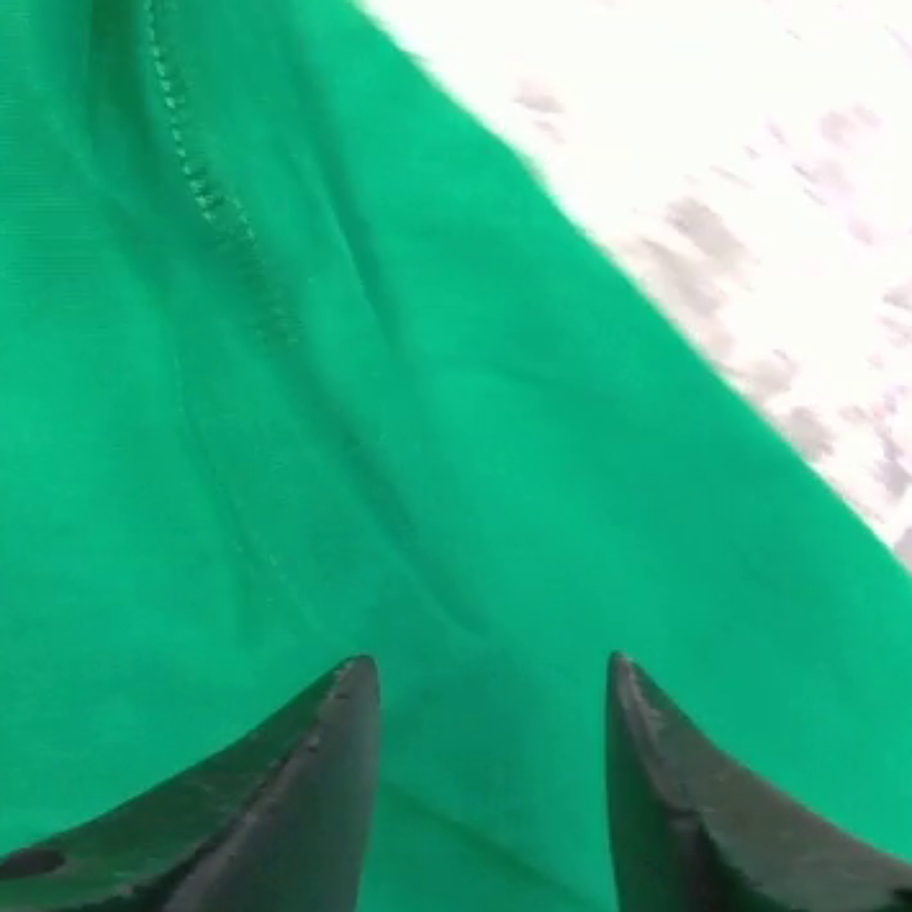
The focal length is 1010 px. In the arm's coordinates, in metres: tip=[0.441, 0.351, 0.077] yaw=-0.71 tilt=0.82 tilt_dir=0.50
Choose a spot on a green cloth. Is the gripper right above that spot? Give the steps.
Green cloth: pixel (147, 366)
Where the gripper would land: (405, 625)
Gap right in the picture ≈ -0.046 m
Gap up in the picture ≈ 0.049 m
Picture right, in the arm's axes = (cos(yaw), sin(yaw)) = (cos(-0.71), sin(-0.71)) = (0.758, -0.652)
Picture up, in the arm's axes = (-sin(yaw), cos(yaw)) = (0.652, 0.758)
Move = gap right · picture right + gap up · picture up = -0.046 · (0.758, -0.652) + 0.049 · (0.652, 0.758) = (-0.003, 0.067) m
Goal = tip + move = (0.441, 0.351) + (-0.003, 0.067) = (0.438, 0.418) m
Length of the move = √((-0.003)² + 0.067²) = 0.067 m
Lined up (within 0.02 m)? 0.067 ≥ 0.02, so no
